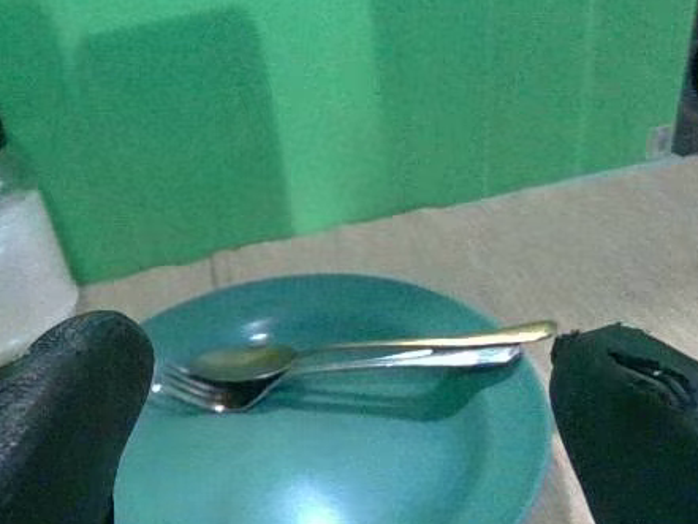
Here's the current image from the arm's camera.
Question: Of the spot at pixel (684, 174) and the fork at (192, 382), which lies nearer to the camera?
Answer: The fork at (192, 382)

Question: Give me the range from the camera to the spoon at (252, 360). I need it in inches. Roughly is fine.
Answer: 13 inches

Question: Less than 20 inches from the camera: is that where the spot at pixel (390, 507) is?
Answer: Yes

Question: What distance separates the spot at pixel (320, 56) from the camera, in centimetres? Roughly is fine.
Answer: 46 centimetres

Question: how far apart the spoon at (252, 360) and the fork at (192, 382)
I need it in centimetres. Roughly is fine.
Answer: 3 centimetres

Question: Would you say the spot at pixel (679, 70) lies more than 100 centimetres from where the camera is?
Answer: No

